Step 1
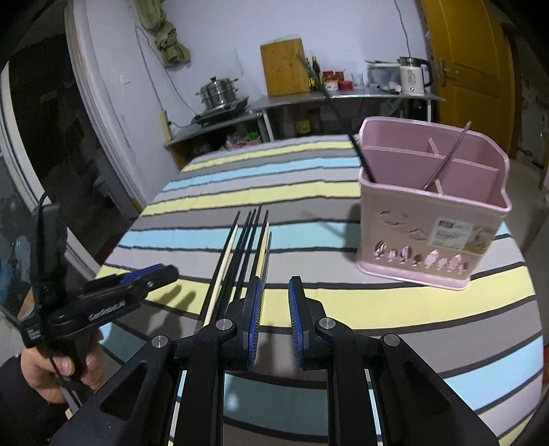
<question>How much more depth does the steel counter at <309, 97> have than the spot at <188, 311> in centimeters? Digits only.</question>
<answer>80.5</answer>
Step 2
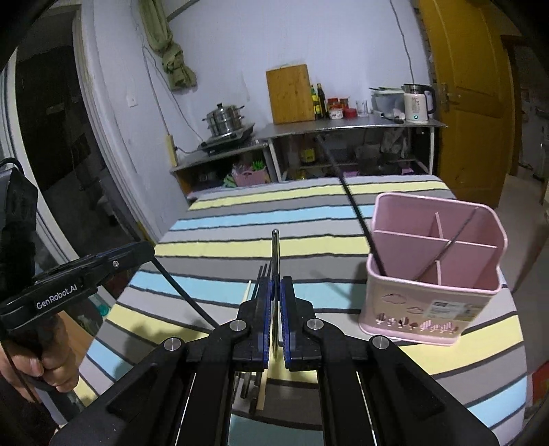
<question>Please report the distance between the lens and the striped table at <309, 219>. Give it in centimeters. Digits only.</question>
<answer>43.6</answer>
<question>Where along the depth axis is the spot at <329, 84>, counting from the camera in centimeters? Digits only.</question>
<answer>121.3</answer>
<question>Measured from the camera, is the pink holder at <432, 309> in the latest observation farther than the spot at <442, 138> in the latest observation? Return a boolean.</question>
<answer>False</answer>
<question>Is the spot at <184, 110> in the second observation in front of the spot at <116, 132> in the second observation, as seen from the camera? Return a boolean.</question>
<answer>False</answer>
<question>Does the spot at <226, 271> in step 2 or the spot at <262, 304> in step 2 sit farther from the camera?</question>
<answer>spot at <226, 271> in step 2</answer>
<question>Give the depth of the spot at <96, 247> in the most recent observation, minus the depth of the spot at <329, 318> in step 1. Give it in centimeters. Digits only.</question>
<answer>206.2</answer>
